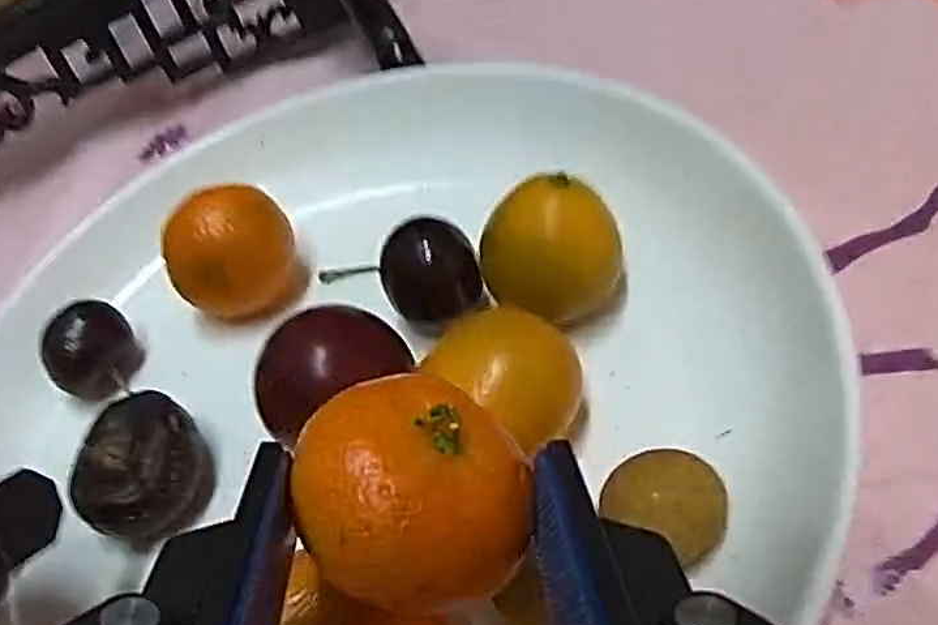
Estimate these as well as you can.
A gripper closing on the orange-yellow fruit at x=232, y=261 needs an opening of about 4 centimetres.
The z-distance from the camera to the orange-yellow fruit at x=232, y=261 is 23 centimetres.
